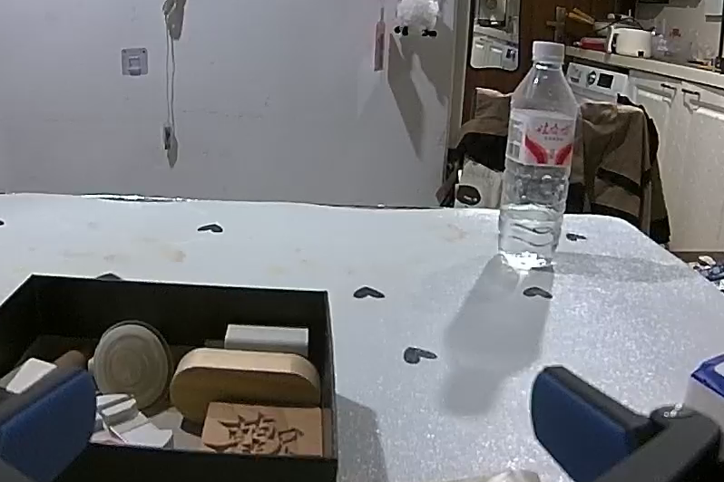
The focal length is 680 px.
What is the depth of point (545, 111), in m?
0.62
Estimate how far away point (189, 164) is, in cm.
139.7
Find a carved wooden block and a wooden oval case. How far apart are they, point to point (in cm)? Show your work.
Carved wooden block: pixel (265, 434), depth: about 34.4 cm
Wooden oval case: pixel (247, 375), depth: about 37.1 cm
Difference across the image: about 2.8 cm
Depth difference = 37.1 - 34.4 = 2.7 cm
Total distance = sqrt(difference across the image^2 + depth difference^2) = sqrt(2.8^2 + 2.7^2) = 3.9 cm
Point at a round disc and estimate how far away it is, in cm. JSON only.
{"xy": [131, 359], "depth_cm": 39.0}
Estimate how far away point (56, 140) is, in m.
1.38
